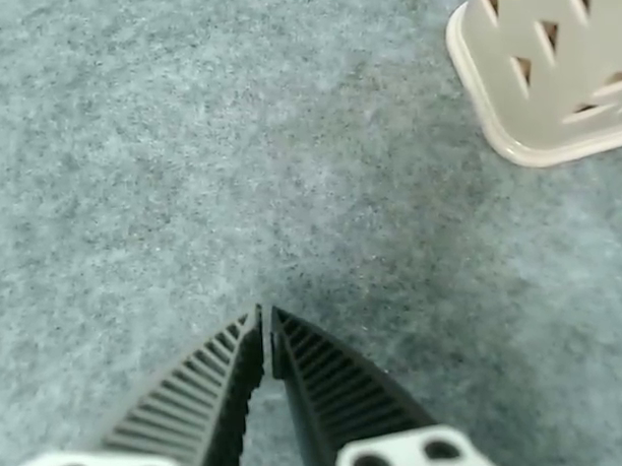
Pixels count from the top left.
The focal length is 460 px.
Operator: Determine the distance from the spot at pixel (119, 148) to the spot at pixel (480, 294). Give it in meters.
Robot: They're about 0.140 metres apart.
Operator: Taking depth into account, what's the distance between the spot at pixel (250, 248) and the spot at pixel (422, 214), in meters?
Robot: Close to 0.062 metres.
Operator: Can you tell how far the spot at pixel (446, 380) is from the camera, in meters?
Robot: The depth is 0.158 metres.
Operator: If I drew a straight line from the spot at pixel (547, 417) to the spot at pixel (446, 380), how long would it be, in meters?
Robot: Approximately 0.035 metres.
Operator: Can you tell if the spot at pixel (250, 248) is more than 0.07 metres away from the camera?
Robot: Yes
